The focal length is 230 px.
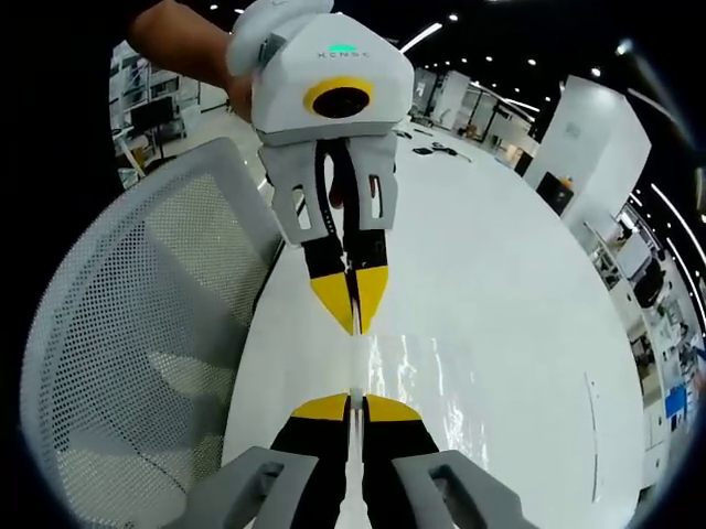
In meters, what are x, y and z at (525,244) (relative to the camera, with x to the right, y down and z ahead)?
(0.467, -0.108, 0.502)

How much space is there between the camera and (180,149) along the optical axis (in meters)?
2.161

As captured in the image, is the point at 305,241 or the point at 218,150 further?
the point at 218,150

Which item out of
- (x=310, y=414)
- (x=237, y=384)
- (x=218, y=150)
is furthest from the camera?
(x=218, y=150)

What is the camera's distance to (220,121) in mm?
3072

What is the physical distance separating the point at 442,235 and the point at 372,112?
1.168 ft

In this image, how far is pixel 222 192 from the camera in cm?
22.8

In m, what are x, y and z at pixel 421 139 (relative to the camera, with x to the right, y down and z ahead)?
(0.328, -0.700, 0.936)

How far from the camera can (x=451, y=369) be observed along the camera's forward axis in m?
0.240

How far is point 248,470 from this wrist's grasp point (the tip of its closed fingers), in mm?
93

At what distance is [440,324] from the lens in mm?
278

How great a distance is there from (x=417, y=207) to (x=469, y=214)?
159 millimetres

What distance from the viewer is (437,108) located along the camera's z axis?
4.283 m

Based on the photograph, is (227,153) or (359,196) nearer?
(359,196)

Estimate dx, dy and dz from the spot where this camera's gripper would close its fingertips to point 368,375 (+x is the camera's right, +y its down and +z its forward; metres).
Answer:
(0.004, 0.036, 0.093)

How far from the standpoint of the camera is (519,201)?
2.475 ft

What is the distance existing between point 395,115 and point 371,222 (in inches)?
2.70

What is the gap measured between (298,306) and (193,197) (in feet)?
0.561

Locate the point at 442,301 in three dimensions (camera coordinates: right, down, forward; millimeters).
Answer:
(122, 24, 303)

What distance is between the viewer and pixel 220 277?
0.229m

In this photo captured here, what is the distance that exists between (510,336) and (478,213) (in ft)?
1.190

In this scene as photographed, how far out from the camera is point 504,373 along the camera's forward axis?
248mm

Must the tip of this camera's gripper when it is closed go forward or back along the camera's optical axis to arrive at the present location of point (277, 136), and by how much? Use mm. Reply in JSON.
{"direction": "back", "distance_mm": 36}

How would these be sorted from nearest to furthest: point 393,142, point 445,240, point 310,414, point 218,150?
point 310,414, point 393,142, point 218,150, point 445,240

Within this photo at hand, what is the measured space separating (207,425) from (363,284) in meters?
0.198

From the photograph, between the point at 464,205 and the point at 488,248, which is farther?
the point at 464,205

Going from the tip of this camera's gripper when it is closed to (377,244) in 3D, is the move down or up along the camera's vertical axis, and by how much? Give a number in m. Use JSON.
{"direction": "up", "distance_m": 0.081}
